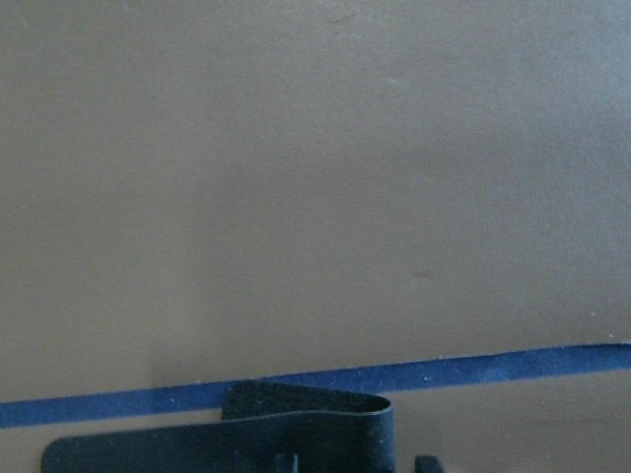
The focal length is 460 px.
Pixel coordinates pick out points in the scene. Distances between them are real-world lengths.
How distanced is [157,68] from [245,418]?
0.459 feet

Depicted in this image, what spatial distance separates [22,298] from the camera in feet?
0.60

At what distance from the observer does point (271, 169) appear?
175 mm

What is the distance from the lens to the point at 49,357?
18.2cm

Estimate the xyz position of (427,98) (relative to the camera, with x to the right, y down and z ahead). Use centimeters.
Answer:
(4.1, -5.1, 16.9)

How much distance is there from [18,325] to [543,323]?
0.665 ft

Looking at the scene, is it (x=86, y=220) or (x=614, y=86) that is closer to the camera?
(x=614, y=86)

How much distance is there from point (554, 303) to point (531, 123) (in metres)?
0.07

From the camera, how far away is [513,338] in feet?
0.53

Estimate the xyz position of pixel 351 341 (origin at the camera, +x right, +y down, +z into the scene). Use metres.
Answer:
(0.013, 0.039, 0.169)

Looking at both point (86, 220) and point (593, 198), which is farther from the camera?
point (86, 220)

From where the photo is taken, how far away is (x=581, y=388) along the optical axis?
0.16m

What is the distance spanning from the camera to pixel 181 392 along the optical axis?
0.17m

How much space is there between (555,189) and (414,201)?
0.05m

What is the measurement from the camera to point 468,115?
0.548ft

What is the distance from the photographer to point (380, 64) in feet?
0.56

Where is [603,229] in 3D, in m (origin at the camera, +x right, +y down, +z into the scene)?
(0.101, -0.002, 0.160)

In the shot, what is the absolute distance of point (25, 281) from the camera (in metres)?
0.18

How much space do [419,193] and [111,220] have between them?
0.395 ft

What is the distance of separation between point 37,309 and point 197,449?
8.7cm
